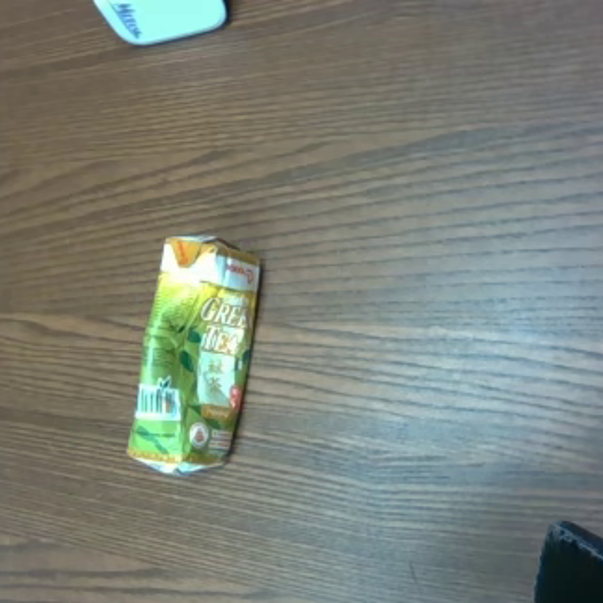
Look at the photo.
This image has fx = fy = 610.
I need to move sideways to line up with the green packet, and the move is 0.026 m to the left.
Counting only the direction the gripper points, the green packet is ahead of the jaw tips by 0.251 m.
